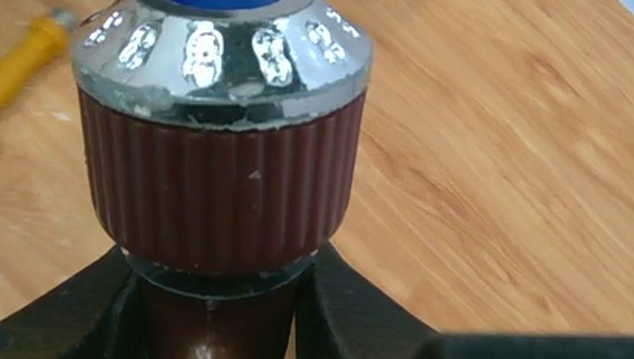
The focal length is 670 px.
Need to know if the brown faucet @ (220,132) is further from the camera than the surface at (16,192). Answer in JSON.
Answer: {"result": false}
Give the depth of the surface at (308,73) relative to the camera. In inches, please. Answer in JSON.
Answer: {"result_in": 3.1}
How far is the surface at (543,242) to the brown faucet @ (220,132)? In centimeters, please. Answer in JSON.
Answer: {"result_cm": 47.7}
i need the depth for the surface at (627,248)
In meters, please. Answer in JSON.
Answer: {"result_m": 0.546}
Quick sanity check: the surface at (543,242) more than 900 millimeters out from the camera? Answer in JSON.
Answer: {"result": false}
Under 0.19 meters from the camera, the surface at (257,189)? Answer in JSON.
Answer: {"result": true}
